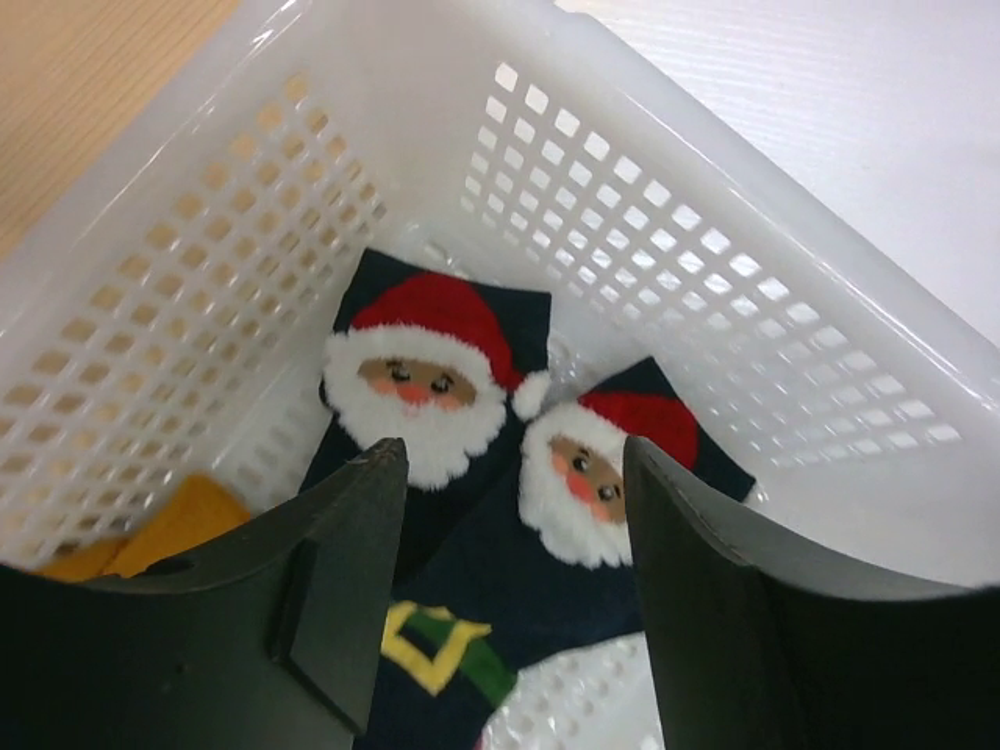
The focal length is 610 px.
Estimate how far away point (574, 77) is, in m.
0.149
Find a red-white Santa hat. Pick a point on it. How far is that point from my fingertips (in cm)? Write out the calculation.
Where the fingertips would meet: at (511, 454), depth ≈ 14.9 cm
Red-white Santa hat: at (432, 319), depth ≈ 22.8 cm
Forward = object depth − fingertip depth = 22.8 − 14.9 = 7.9 cm
Right of the fingertips ≈ -2.9 cm
Down from the fingertips ≈ -4.0 cm
Total distance = √(forward² + right² + down²) = √(7.9² + (-2.9)² + (-4.0)²) = 9.3 cm
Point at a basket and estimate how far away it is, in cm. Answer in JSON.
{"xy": [480, 139], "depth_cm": 18.9}
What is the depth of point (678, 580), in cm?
9.7
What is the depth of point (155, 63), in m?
0.237
